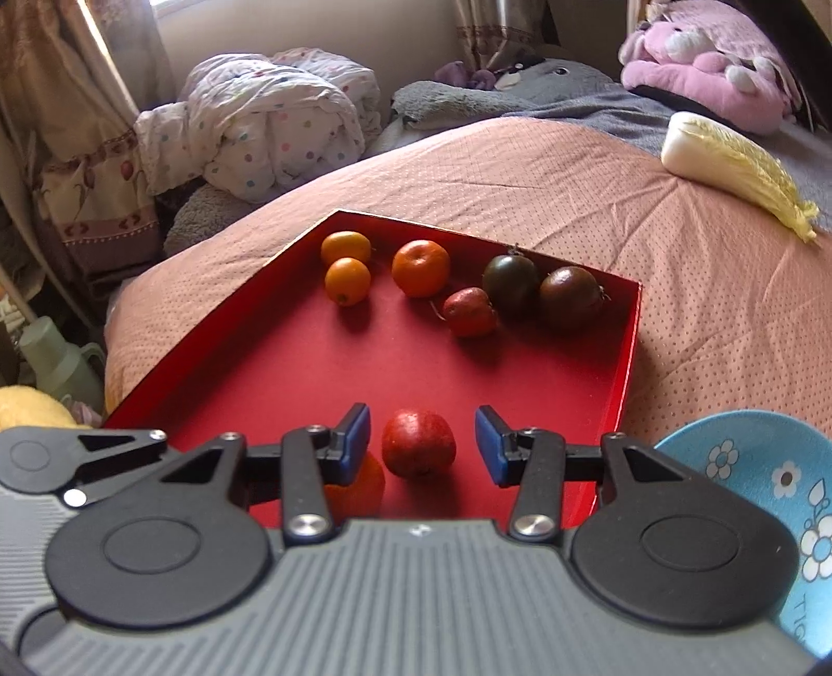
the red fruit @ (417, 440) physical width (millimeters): 33
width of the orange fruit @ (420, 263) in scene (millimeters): 39
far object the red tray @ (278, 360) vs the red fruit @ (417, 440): red tray
